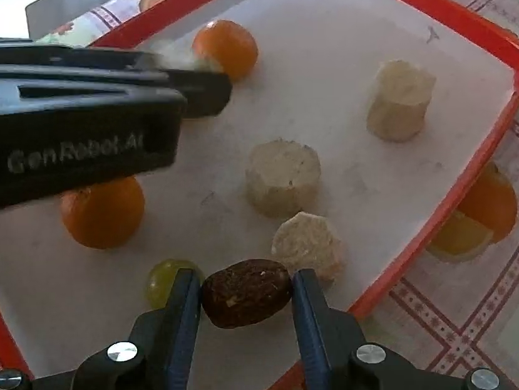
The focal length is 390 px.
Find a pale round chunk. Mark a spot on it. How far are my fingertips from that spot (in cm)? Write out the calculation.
Where the fingertips would meet: pixel (244, 287), depth: about 12.9 cm
Pale round chunk: pixel (283, 172), depth: about 14.9 cm
Ahead = object depth - fingertip depth = 14.9 - 12.9 = 2.0 cm
Right of the fingertips: about 1.5 cm
Down from the fingertips: about -4.0 cm
Total distance = sqrt(ahead^2 + right^2 + down^2) = sqrt(2.0^2 + 1.5^2 + (-4.0)^2) = 4.7 cm
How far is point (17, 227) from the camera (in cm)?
17.5
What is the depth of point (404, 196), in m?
0.161
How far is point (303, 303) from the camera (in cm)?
10.1
